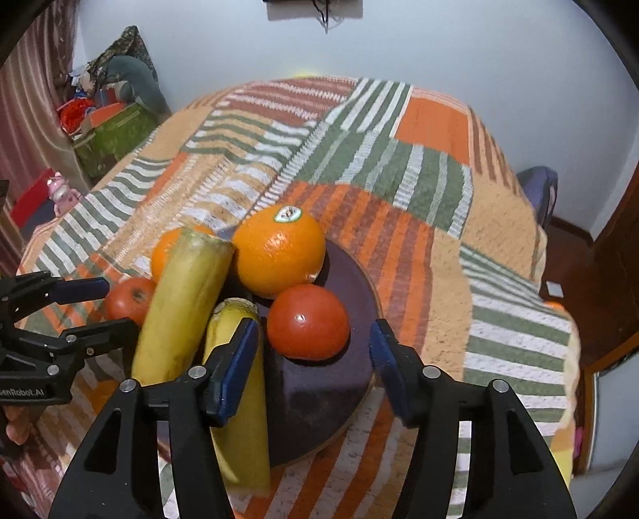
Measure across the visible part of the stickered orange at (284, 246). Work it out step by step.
Physical size: about 5.8 cm
Edges: (236, 266), (322, 232)
Size in pixels = sqrt((322 - 236)^2 + (266 - 232)^2) = 92 px
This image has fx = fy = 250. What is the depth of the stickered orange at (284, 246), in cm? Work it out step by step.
Depth = focal length * physical size / size in pixels = 250 * 5.8 / 92 = 15.8 cm
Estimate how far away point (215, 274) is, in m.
0.131
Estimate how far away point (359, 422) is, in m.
0.119
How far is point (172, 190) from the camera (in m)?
0.262
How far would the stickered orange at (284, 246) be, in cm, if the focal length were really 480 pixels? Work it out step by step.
Depth = focal length * physical size / size in pixels = 480 * 5.8 / 92 = 30.3 cm
